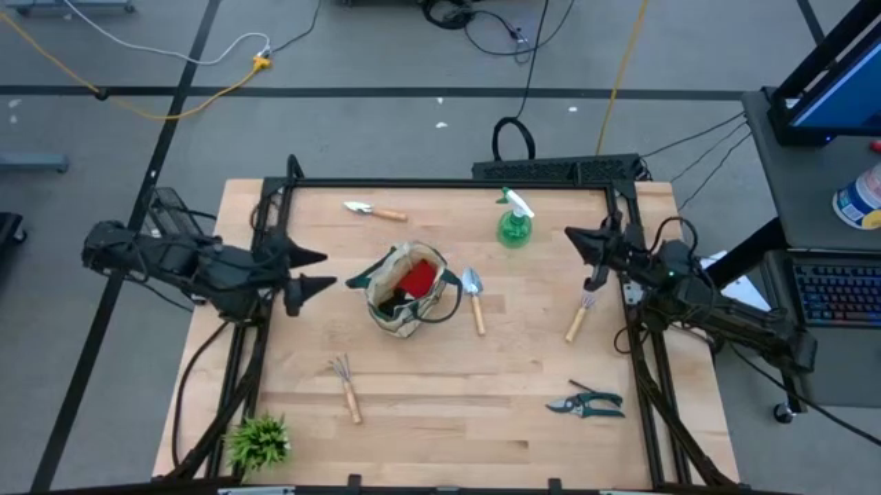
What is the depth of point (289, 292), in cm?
71.4
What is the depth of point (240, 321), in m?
0.918
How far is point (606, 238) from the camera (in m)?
0.848
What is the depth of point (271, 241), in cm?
72.3
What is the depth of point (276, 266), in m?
0.734
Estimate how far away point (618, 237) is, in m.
0.845
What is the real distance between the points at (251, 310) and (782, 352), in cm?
104.0
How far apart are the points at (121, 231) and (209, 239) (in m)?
0.177
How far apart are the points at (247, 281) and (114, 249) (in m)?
0.227
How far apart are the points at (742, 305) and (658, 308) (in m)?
0.142
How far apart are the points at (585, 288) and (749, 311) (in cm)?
30.2
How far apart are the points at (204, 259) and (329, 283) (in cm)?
21.7
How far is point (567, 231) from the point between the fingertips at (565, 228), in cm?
0.8
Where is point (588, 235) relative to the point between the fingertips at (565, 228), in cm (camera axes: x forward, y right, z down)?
-0.3, 4.5, 1.4
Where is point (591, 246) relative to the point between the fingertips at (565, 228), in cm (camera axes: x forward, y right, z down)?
-2.0, 4.4, 3.5
